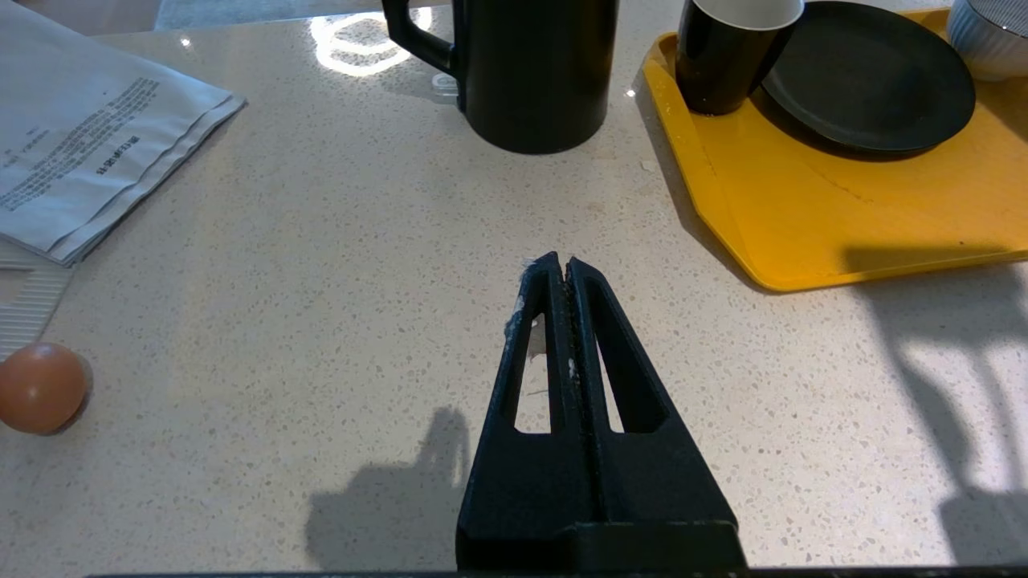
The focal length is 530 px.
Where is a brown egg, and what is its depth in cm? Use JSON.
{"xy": [41, 370], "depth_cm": 32.8}
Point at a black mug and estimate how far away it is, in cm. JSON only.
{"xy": [526, 59], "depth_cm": 38.9}
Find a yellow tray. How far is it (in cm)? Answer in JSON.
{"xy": [826, 219], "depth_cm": 42.9}
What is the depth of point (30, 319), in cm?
38.3
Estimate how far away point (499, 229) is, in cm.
42.3
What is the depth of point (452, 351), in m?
0.369
